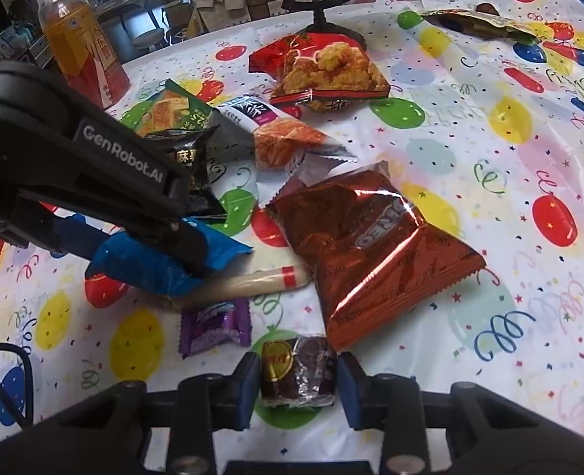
Looking at this photo, what's the depth of the spot at column 547, row 67, in millimeters? Roughly is fine. Spell it out.
three hundred six millimetres

Looking at this photo, what's the depth of the spot at column 263, row 35, in millimeters? Roughly is fine. Spell it out.
four hundred thirty-five millimetres

Looking at this photo, what's the depth of the spot at column 99, row 98, in millimeters? Roughly is fine. Spell it out.
three hundred eighty millimetres

Looking at this photo, what's the depth of the spot at column 187, row 357, in millimeters? Roughly is fine. Spell it out.
one hundred eighty-six millimetres

Looking at this photo, what's the depth of the spot at column 434, row 326, in millimeters? Roughly is fine. Spell it out.
one hundred seventy-three millimetres

Looking at this photo, what's the depth of the spot at column 567, row 290, in millimeters? Roughly is fine. Spell it out.
one hundred sixty-eight millimetres

How much is the distance from the spot at column 547, row 67 to the spot at column 434, row 326, in millimeters? Roughly is fine. Spell it out.
three hundred fifty millimetres

